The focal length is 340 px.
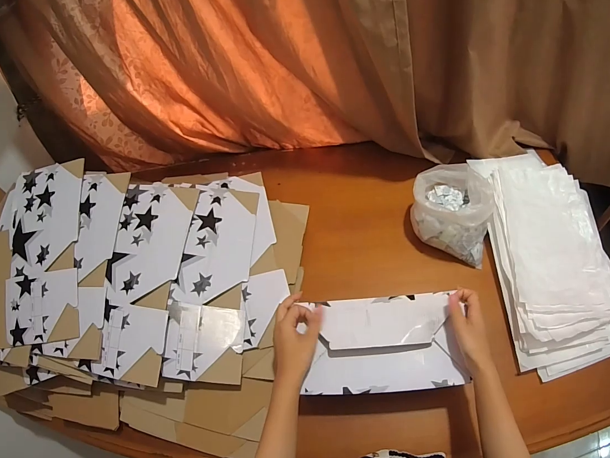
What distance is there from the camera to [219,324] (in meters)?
0.599

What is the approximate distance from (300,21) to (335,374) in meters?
0.600

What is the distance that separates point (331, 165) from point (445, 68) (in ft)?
1.200

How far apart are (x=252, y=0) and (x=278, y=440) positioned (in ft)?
2.255

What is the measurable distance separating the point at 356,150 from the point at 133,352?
695 millimetres

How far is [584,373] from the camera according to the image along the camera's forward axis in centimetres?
44.1

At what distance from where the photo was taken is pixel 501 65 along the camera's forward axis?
0.619m

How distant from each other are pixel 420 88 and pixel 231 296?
0.614 metres

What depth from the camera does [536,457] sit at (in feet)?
2.719

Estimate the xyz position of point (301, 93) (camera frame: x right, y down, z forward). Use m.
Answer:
(-0.016, -0.309, 0.744)

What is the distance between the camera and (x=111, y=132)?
837 mm

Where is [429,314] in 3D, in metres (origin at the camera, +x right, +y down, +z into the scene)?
(0.184, 0.129, 0.477)

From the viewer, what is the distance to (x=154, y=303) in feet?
1.892

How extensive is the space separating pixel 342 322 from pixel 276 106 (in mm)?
473

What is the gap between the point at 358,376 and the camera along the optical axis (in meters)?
0.466

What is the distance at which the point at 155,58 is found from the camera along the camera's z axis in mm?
659

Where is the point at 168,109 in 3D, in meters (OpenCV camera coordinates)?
(-0.319, -0.267, 0.705)

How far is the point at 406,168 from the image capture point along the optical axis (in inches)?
31.38
